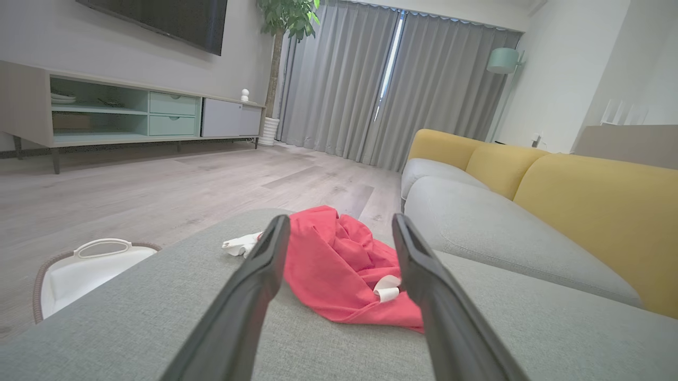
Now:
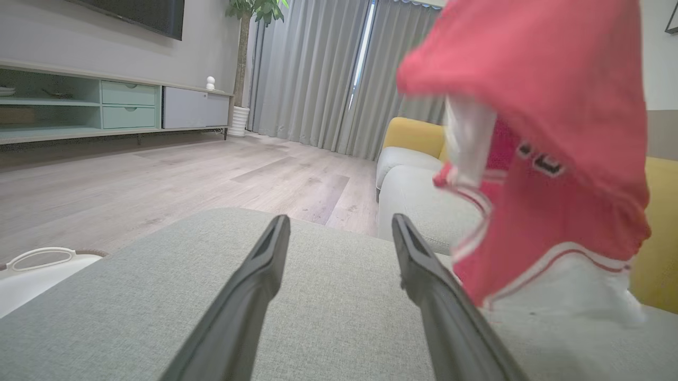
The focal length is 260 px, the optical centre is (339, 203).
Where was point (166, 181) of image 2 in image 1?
[204, 185]
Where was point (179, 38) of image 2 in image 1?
[218, 53]
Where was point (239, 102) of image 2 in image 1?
[270, 114]
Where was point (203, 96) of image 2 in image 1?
[238, 107]
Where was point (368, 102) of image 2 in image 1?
[394, 114]
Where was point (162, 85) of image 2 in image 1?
[202, 97]
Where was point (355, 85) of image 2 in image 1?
[381, 98]
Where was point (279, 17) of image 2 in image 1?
[311, 33]
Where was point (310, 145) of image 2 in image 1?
[335, 155]
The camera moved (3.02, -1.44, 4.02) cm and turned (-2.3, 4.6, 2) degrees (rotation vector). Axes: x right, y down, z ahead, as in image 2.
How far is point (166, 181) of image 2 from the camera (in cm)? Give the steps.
Same point in image 1: (204, 185)
Lens distortion: small
Without the rotation = (204, 185) rotated by (2.3, -4.6, -2) degrees = (175, 179)
Shift in x = 175 - 166 = 9 px, too small to triangulate
Depth: about 145.3 cm
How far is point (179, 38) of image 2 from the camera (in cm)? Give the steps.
Same point in image 1: (218, 53)
Lens distortion: small
Without the rotation = (218, 53) rotated by (2.3, -4.6, -2) degrees = (182, 37)
Shift in x = 182 - 179 = 3 px, too small to triangulate
Depth: about 213.2 cm
